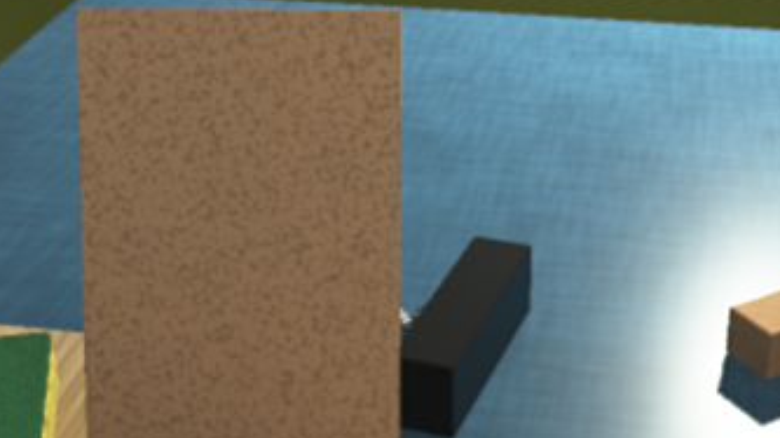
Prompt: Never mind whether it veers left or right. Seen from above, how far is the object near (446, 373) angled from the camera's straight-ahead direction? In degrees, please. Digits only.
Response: 22

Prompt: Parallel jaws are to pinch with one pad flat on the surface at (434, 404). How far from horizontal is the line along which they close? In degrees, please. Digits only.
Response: 0

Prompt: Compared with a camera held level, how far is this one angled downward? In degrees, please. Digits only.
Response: 28

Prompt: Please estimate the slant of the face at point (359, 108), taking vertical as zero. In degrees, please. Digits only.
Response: 22

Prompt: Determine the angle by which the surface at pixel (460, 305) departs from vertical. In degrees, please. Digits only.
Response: 90

